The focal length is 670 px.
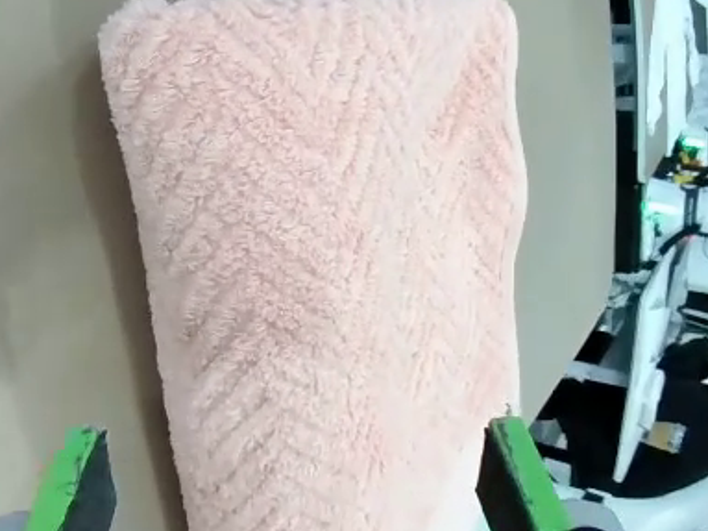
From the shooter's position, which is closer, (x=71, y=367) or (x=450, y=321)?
(x=71, y=367)

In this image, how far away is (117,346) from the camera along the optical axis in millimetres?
198

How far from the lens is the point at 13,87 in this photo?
15.8 cm

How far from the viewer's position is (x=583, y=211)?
62.5 centimetres

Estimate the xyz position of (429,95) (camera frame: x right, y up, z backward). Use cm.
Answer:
(2.6, 5.6, -21.8)

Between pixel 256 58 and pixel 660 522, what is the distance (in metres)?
0.692

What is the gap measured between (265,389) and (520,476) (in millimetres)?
78

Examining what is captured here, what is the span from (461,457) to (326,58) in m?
0.194

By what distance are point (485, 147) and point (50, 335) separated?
0.180 metres

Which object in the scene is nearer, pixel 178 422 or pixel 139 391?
pixel 178 422

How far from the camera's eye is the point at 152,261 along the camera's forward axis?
16.1cm

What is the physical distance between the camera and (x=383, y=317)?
0.678ft

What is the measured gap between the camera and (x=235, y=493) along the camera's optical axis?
183 mm

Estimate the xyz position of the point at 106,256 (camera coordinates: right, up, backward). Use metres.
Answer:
(-0.074, 0.003, -0.191)

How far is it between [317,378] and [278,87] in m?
0.077

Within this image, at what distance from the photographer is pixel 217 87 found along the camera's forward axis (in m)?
0.149

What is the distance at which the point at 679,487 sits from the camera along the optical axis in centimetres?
182.1

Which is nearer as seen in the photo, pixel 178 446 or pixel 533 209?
pixel 178 446

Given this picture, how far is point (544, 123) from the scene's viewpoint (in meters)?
0.501

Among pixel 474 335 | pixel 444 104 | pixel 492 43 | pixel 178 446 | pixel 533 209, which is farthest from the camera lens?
pixel 533 209

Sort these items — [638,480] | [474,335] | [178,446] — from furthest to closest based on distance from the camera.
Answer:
[638,480], [474,335], [178,446]

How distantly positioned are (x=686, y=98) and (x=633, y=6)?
0.883 m

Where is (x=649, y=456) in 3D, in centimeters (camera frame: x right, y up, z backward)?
(91.3, -58.1, -187.2)
